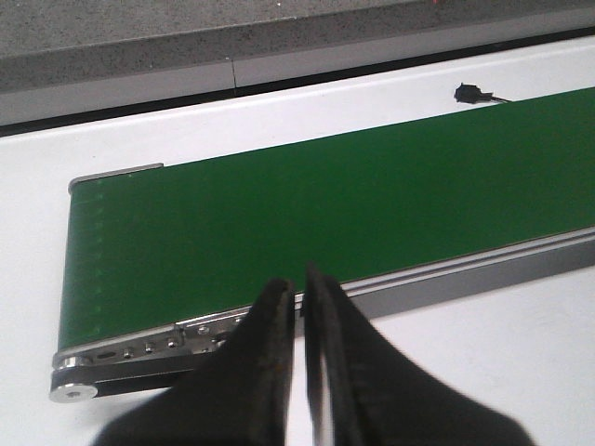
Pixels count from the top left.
In terms of distance to the camera, between the spot at (268,161) and the spot at (57,82) the larger belongs to the spot at (57,82).
Seen from the camera, the spot at (561,88) lies at a depth of 57.0 cm.
The distance from the camera to the spot at (232,340) is 8.5 cm.
The estimated depth of the spot at (453,94) from the camera is 56.8 cm.
The distance between the camera and the spot at (275,80) comes out to 58.1 cm.
Seen from the camera, the spot at (49,330) lies at a depth of 37.8 cm.
